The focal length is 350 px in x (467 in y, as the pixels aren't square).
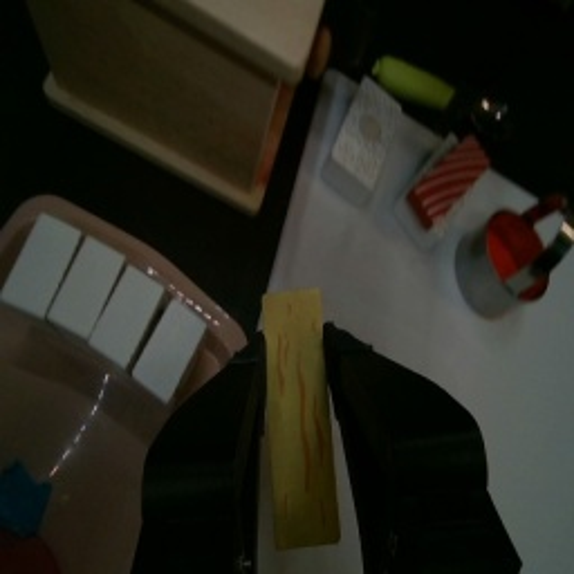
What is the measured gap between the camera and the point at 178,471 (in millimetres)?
71

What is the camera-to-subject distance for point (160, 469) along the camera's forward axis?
0.071 metres

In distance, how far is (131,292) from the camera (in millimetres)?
157

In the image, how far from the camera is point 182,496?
0.230 ft

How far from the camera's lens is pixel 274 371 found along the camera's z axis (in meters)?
0.127

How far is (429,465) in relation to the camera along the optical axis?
0.072 metres
